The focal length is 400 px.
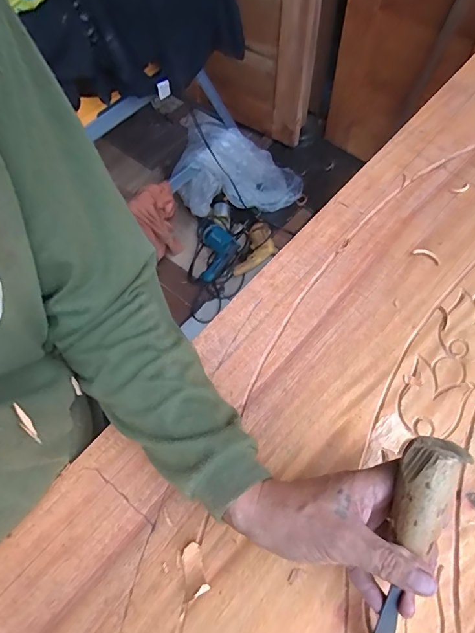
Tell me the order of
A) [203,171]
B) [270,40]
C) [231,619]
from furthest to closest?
[270,40], [203,171], [231,619]

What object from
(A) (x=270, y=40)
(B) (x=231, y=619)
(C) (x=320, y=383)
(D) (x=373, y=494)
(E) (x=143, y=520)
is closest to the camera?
(D) (x=373, y=494)

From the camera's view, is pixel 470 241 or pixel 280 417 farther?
pixel 470 241

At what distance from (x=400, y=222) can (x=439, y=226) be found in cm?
4.7

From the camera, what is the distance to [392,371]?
1.324 feet

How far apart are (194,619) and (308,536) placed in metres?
0.142

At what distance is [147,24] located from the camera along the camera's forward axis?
1090mm

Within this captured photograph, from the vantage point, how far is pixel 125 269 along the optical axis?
0.364 metres

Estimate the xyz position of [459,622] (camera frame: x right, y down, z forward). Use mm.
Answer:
(183, 253, 300)

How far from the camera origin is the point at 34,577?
357 millimetres

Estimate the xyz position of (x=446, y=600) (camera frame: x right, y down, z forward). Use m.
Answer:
(0.177, 0.240, 0.309)

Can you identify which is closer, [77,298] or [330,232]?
[77,298]

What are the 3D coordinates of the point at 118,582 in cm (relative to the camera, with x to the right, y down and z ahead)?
(-10.2, 23.2, 34.5)

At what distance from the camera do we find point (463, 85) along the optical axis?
598mm

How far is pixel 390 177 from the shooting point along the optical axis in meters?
0.521

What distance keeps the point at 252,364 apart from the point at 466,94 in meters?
0.508

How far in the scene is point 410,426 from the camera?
1.240 ft

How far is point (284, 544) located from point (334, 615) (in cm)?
10.5

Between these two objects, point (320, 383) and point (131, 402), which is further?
point (320, 383)

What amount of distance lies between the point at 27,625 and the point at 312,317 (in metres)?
0.382

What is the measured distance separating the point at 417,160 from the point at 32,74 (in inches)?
17.66

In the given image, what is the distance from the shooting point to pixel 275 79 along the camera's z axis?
166.7cm

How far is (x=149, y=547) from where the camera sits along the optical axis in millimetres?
355
